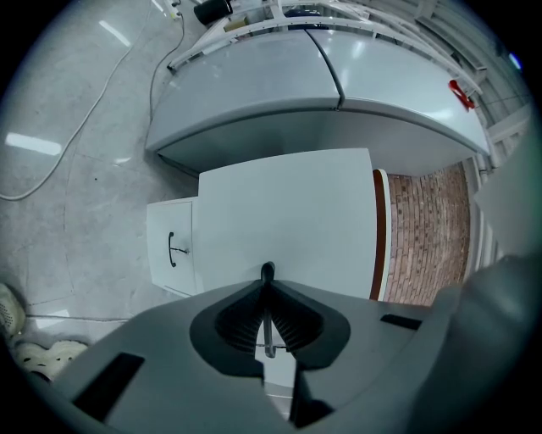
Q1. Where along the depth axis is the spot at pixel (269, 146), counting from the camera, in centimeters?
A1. 46.0

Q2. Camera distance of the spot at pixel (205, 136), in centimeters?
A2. 36.7

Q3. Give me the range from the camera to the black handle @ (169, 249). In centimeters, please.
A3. 35.8

